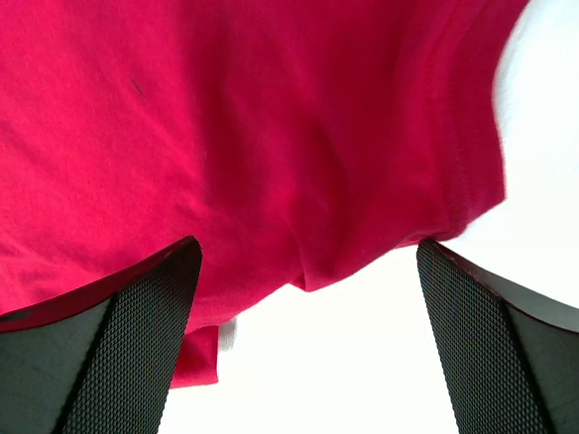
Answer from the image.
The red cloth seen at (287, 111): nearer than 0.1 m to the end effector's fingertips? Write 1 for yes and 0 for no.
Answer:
1
